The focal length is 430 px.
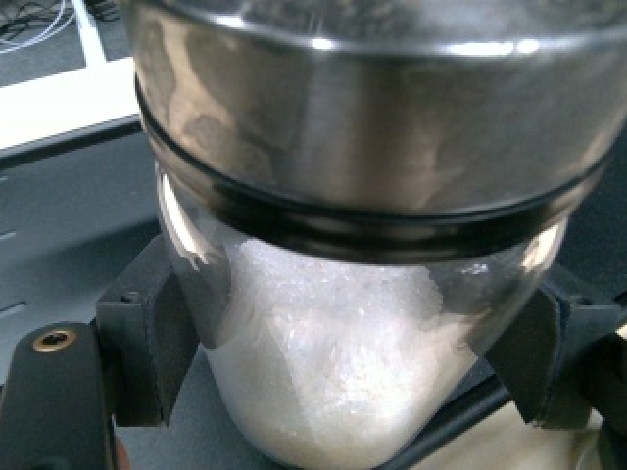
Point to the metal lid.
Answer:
(371, 126)

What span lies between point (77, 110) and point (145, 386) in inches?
9.86

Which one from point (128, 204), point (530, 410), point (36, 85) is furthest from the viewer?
point (36, 85)

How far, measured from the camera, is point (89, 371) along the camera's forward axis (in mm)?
59

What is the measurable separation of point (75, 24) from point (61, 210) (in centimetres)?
232.0

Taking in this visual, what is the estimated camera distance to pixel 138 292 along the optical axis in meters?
0.072

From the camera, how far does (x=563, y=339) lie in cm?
7.3

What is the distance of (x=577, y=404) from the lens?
0.077 metres

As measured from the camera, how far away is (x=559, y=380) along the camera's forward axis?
75mm

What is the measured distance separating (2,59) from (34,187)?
2.119 meters

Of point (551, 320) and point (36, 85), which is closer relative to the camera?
point (551, 320)

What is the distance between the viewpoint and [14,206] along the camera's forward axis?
0.187m

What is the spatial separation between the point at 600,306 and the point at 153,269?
78mm

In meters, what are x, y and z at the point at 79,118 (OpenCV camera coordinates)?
(-0.146, -0.073, 0.258)

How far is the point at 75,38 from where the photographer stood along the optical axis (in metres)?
1.905

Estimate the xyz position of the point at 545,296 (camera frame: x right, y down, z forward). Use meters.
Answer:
(0.041, 0.011, 0.076)

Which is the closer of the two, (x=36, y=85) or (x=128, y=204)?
(x=128, y=204)

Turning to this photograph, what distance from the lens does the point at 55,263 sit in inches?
6.61
